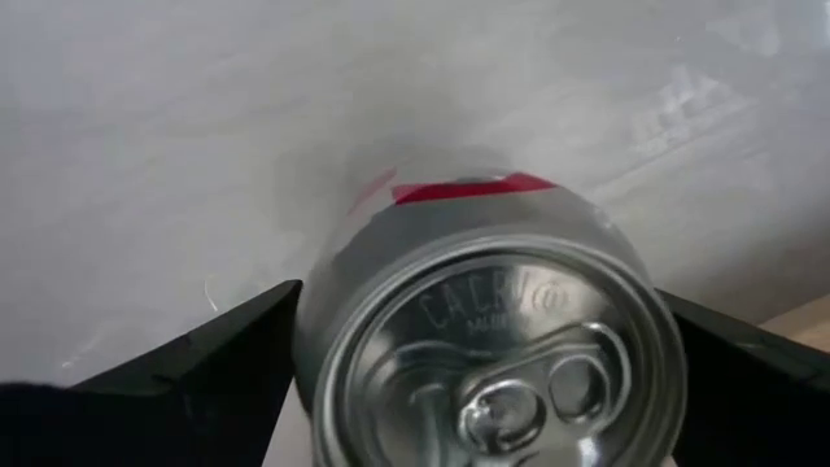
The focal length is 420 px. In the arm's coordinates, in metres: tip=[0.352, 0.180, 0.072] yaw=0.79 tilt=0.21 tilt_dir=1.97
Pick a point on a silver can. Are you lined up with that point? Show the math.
Silver can: at (488, 349)
Going straight down, the gripper lands at: (452, 306)
Gap right in the picture ≈ -0.002 m
Gap up in the picture ≈ 0.008 m, after correcting for the viewing angle (in raw pixels, the point is below the landing spot)
Picture right, in the arm's axes = (cos(yaw), sin(yaw)) = (cos(0.79), sin(0.79)) = (0.704, 0.710)
Picture up, in the arm's axes = (-sin(yaw), cos(yaw)) = (-0.710, 0.704)
Move = gap right × picture right + gap up × picture up = -0.002 × (0.704, 0.710) + 0.008 × (-0.710, 0.704) = (-0.007, 0.004) m
Goal = tip + move = (0.352, 0.180) + (-0.007, 0.004) = (0.345, 0.184) m
Length of the move = √((-0.007)² + 0.004²) = 0.008 m
Lined up (within 0.02 m)? 0.008 < 0.02, so yes
